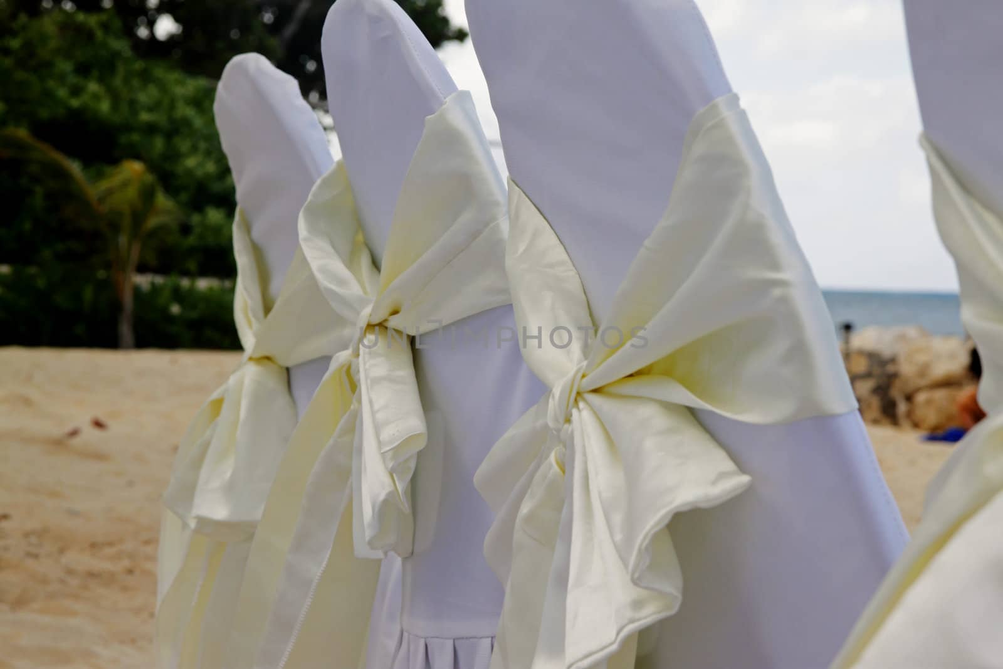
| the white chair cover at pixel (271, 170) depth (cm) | 130.8 |
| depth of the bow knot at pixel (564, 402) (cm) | 102.6 |
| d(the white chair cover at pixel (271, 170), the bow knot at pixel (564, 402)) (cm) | 42.3 |
